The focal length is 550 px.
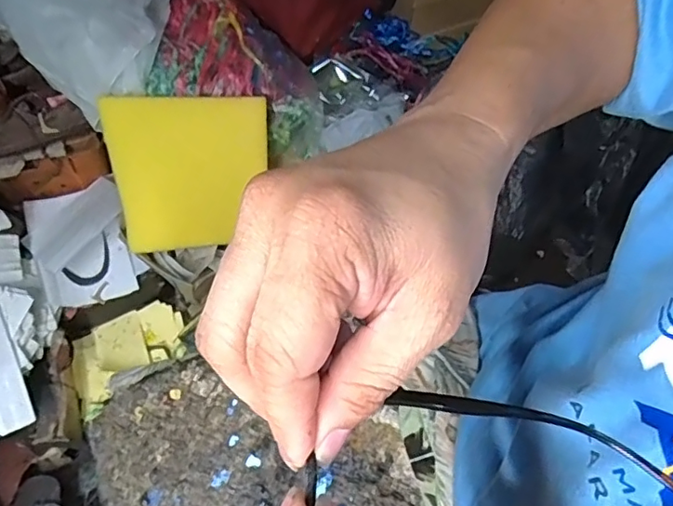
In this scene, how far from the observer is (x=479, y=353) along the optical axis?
0.451 meters

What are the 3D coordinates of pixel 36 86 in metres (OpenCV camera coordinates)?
(-0.456, -0.254, 0.839)

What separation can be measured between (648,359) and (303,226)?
6.65 inches

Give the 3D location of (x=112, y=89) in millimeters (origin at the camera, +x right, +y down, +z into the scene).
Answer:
(-322, -235, 794)

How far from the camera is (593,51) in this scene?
0.255 meters

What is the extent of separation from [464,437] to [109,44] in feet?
2.259

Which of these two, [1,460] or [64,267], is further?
[64,267]

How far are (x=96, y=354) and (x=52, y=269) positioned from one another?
168mm

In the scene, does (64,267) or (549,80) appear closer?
(549,80)

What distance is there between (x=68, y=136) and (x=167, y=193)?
17.1cm

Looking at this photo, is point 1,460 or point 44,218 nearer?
point 1,460

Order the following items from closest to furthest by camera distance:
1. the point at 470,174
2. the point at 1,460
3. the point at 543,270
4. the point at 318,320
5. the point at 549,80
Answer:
the point at 318,320, the point at 470,174, the point at 549,80, the point at 1,460, the point at 543,270

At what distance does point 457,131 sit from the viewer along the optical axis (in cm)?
19.3

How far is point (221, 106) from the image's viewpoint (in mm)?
804

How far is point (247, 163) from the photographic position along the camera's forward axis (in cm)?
85.4

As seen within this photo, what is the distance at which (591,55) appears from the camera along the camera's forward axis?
0.254 m

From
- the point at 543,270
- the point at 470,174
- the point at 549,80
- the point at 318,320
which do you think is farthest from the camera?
the point at 543,270

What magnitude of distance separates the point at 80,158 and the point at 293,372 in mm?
876

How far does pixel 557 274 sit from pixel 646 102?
82.3cm

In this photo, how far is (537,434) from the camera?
31.0 cm

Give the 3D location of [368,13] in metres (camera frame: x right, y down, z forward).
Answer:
(0.054, -0.407, 0.936)

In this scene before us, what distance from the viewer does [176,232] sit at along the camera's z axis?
2.871 feet

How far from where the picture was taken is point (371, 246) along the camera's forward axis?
0.510ft
